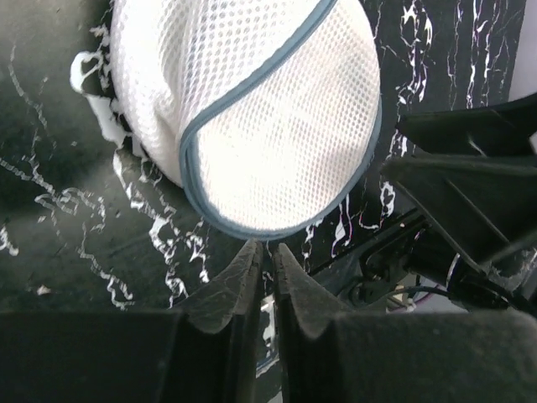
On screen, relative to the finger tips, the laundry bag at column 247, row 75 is higher.
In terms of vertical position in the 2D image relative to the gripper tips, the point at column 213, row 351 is further down.
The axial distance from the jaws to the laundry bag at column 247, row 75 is 3 inches.
